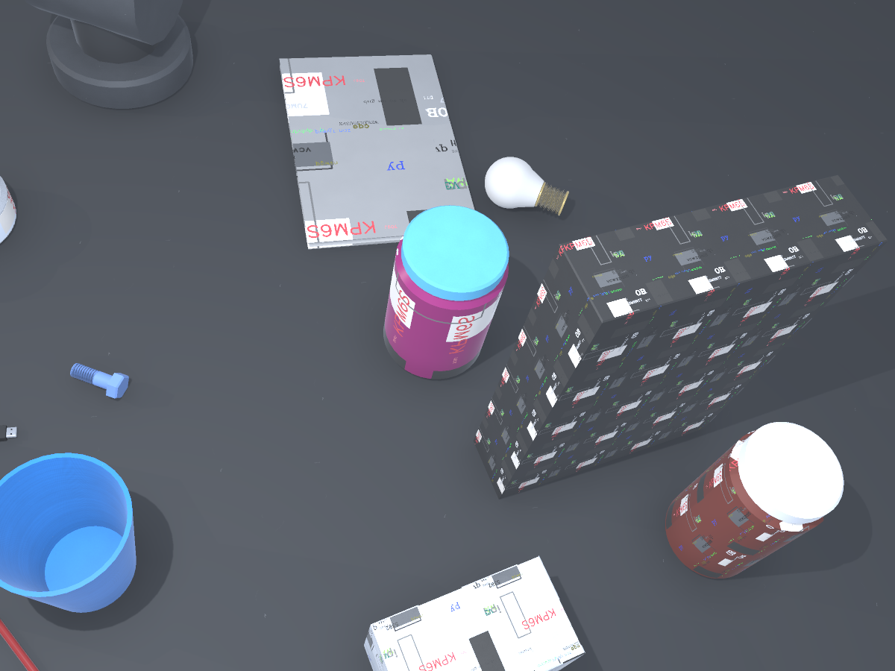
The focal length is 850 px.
Prompt: Is the cup at (x=66, y=532) farther from the camera than the bulb at (x=520, y=186), or is it the other way around?
Response: The more distant is the bulb.

Prompt: Which has the larger distance to the camera, the jar at (x=754, y=500) or the bolt at (x=101, y=379)?
Response: It would be the bolt.

Prompt: In the actual world, the jar at (x=754, y=500) is how far from the bolt at (x=101, y=379)?
Response: Around 19.3 inches, point to point.

Prompt: Calculate the distance from the bulb at (x=520, y=186) to the spot at pixel (x=80, y=524).
Response: Estimated: 18.6 inches.

Prompt: Along the viewing direction, how far away is the spot at pixel (x=656, y=257)?
Response: 18.6 inches, roughly.

Prompt: Estimate how far from the lens the spot at pixel (x=475, y=205) is.
Response: Somewhere near 32.7 inches.

